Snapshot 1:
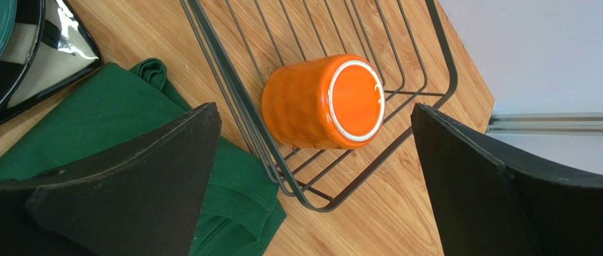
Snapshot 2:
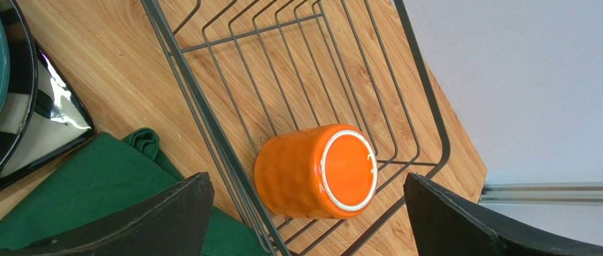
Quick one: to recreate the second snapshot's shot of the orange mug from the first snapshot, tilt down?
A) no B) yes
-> A)
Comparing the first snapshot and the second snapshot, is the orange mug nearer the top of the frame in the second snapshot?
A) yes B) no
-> B)
